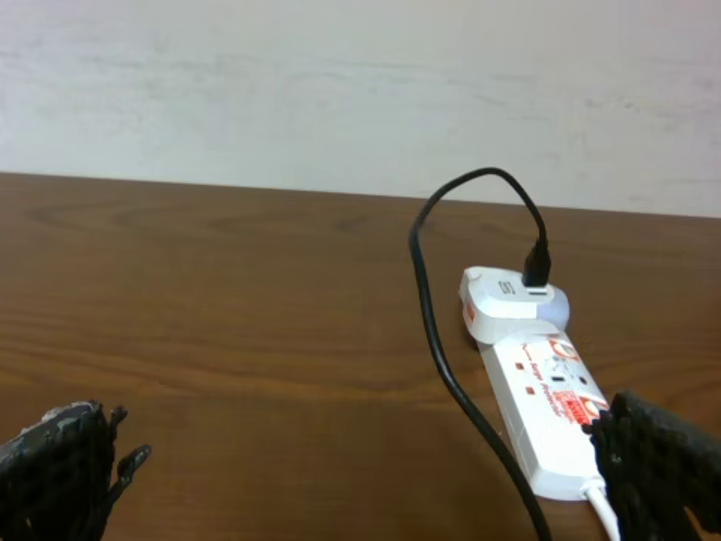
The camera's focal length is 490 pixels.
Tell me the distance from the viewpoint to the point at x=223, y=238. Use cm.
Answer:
around 50.6 centimeters
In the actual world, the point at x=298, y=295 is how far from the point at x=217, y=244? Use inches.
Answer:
around 4.8 inches
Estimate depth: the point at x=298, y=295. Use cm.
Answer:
around 42.8 centimeters
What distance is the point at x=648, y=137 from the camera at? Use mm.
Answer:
around 599 millimeters
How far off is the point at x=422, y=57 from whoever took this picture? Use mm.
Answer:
around 545 millimeters
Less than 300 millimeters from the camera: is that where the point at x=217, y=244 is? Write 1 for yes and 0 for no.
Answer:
0
